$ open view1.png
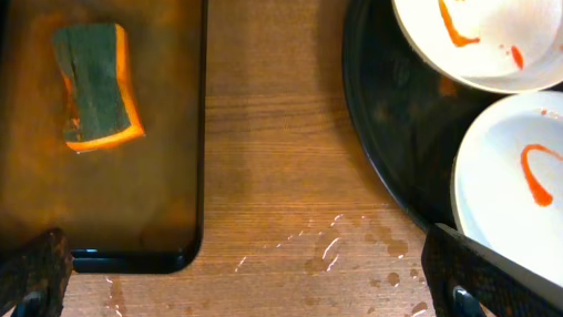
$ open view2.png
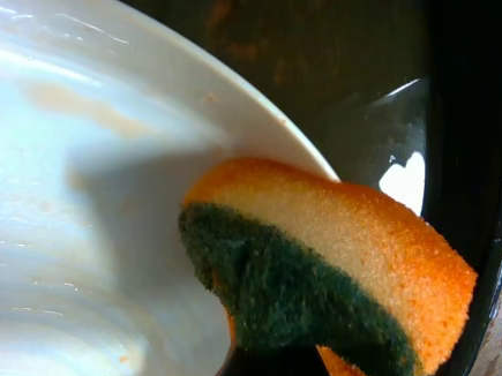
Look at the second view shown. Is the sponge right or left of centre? right
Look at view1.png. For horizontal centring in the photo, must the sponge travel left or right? right
